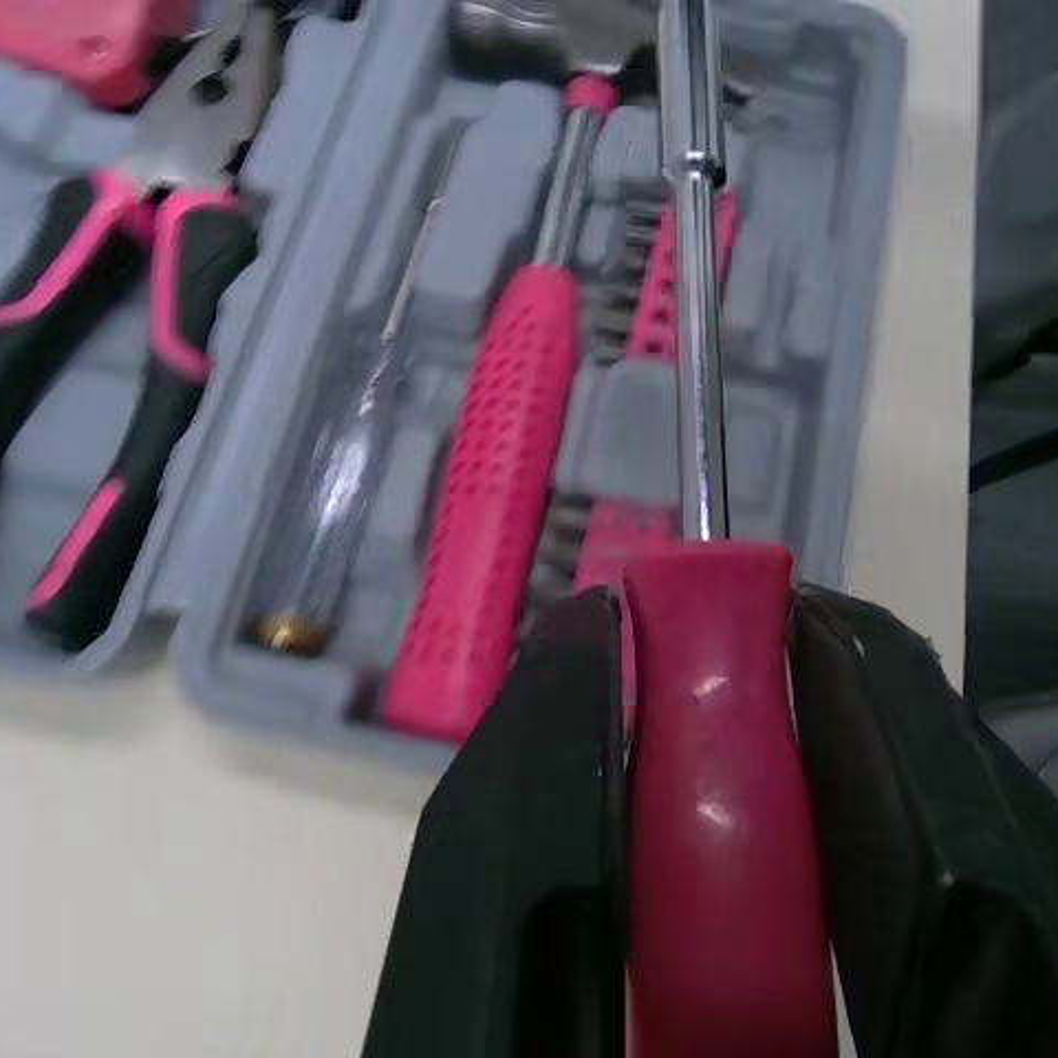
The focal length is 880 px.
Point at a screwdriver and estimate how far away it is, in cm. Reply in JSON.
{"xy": [457, 649], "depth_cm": 17.0}
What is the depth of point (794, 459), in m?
0.195
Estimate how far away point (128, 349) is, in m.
0.194
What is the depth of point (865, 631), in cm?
8.0
